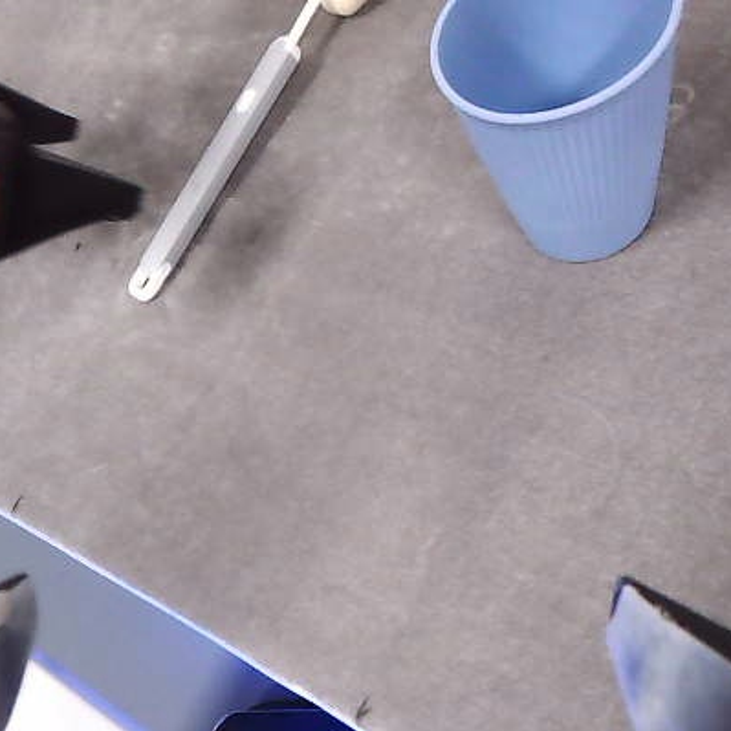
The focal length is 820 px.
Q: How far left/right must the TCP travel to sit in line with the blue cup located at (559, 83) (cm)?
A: right 9.7
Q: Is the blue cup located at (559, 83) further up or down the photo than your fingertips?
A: up
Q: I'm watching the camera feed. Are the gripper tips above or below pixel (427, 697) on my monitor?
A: above
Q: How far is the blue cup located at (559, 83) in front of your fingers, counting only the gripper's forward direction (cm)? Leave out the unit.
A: 26.0
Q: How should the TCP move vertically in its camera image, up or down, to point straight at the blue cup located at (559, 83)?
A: up
